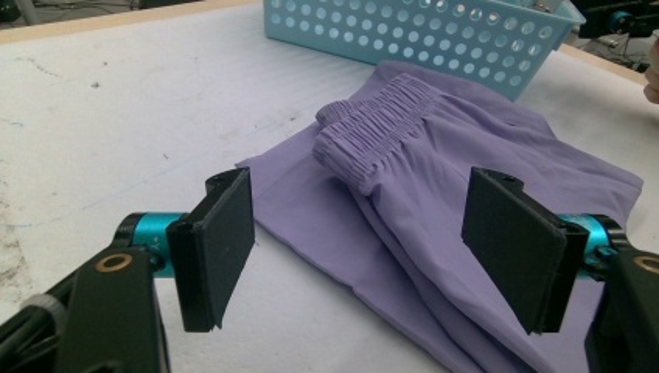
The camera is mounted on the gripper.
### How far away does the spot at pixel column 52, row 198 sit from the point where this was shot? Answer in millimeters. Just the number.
180

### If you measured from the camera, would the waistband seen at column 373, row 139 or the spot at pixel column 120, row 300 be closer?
spot at pixel column 120, row 300

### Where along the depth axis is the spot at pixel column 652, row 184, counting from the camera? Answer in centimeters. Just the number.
27.6

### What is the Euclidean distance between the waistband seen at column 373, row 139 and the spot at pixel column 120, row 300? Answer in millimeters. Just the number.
173

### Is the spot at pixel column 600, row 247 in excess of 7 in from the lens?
Nope

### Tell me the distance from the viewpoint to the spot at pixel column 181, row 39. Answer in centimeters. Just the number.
32.6

